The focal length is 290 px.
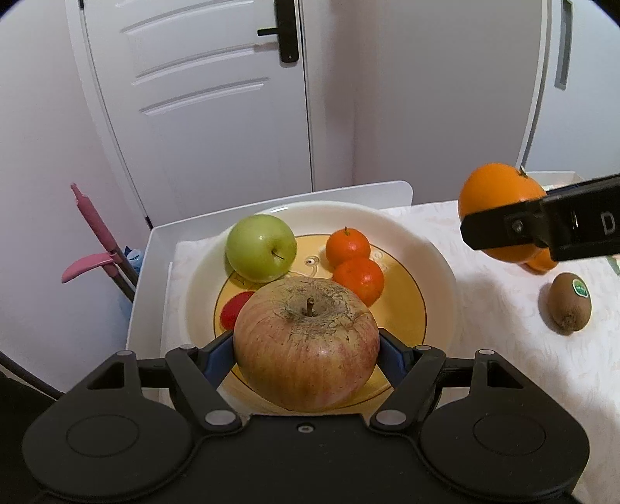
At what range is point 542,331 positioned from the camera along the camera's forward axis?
186 mm

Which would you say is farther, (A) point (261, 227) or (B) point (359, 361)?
(A) point (261, 227)

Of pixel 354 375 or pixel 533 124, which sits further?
pixel 533 124

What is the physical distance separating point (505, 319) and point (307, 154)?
1080mm

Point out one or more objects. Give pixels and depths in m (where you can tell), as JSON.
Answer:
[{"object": "door", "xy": [202, 97], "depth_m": 0.855}, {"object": "tray", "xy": [155, 248], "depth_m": 0.239}, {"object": "kiwi", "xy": [570, 302]}, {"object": "tabletop", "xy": [504, 310], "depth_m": 0.207}, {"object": "smaller apple", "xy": [260, 248], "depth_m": 0.205}, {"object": "red apple", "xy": [306, 349], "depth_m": 0.108}]

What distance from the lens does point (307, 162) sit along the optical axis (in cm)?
116.2

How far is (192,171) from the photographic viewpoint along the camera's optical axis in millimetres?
1059

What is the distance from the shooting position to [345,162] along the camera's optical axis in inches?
47.39

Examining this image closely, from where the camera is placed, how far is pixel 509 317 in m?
0.201

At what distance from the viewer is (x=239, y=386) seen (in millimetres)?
156

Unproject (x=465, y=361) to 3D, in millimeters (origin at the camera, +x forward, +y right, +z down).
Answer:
(90, 57, 34)

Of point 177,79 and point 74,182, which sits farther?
point 177,79

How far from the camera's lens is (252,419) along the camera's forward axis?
6.1 cm

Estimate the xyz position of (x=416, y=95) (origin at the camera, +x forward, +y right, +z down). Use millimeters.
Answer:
(616, 285, -451)

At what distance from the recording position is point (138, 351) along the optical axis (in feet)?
0.545

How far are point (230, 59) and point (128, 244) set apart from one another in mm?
818

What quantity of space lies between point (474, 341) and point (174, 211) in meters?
1.240

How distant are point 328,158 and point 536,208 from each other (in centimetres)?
118.7
